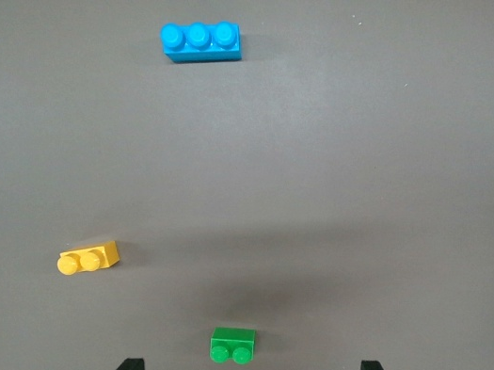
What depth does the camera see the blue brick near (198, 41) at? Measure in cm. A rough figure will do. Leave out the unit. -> 44
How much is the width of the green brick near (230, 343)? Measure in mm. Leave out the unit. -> 61
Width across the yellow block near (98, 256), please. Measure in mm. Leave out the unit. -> 32
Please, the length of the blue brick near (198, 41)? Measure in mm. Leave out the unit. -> 93
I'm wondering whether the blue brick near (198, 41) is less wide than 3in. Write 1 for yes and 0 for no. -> 1
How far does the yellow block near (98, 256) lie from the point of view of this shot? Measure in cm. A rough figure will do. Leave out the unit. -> 49
